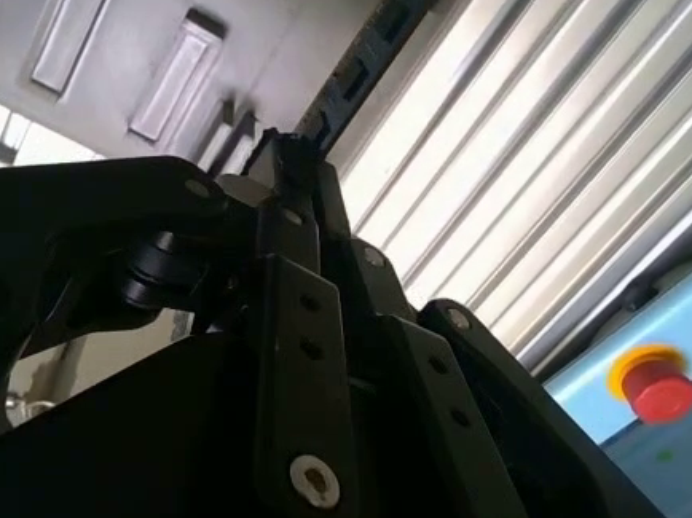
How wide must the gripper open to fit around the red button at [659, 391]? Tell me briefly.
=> The width across the red button at [659, 391] works out to 1.1 in.
